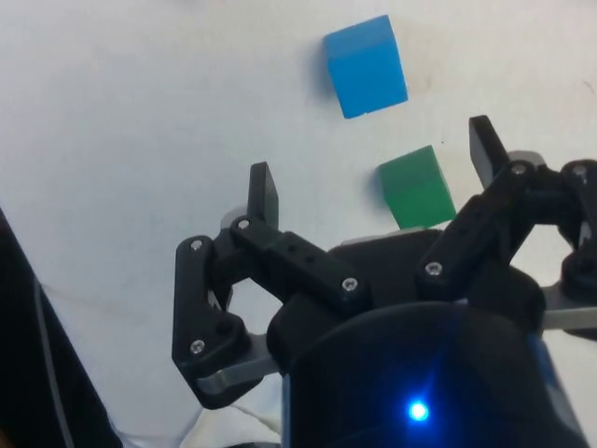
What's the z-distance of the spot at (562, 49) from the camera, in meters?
0.449 meters from the camera.
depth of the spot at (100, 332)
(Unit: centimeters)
Roughly 67.3 centimeters from the viewpoint.
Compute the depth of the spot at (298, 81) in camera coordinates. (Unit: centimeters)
Roughly 46.8 centimeters from the viewpoint.
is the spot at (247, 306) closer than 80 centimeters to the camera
yes
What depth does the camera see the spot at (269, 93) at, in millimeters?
476 millimeters, roughly.
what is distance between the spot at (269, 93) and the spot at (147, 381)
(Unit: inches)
Looks like 17.1 inches.
